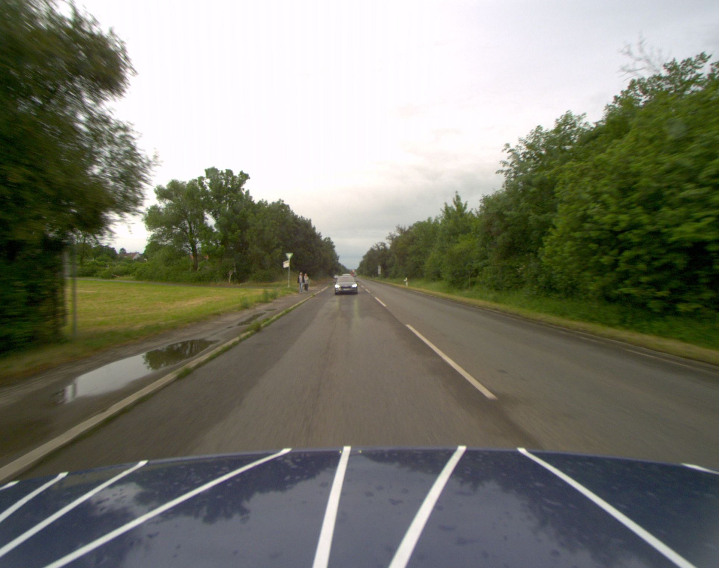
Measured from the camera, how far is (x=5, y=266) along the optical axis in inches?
287

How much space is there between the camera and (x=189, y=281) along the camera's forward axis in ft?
151

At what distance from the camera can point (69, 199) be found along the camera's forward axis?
644cm

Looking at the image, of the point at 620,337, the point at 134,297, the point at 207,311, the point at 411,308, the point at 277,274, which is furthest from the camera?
the point at 277,274

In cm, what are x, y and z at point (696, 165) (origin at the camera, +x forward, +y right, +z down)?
(826, 794, -281)

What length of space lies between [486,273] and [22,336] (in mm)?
23900

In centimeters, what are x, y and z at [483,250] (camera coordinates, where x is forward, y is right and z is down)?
(2466, 884, -244)

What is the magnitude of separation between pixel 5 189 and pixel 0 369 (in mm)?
3125

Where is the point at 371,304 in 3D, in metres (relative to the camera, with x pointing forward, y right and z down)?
(18.11, 0.60, 1.08)

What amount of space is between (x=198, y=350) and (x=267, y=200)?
56192mm

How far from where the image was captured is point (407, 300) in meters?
20.7

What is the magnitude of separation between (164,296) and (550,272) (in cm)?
2458

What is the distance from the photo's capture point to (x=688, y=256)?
9131 millimetres

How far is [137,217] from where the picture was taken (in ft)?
31.0

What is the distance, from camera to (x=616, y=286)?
1045cm

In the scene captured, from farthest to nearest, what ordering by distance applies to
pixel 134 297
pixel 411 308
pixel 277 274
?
pixel 277 274 > pixel 134 297 > pixel 411 308

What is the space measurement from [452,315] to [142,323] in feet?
39.4

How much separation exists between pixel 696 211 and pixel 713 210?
0.35 metres

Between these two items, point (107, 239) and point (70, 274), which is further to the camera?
point (107, 239)

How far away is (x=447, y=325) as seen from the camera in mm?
10879

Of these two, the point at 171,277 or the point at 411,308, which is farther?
the point at 171,277

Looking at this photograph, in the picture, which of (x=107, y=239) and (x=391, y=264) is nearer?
(x=107, y=239)

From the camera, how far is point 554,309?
44.9 feet
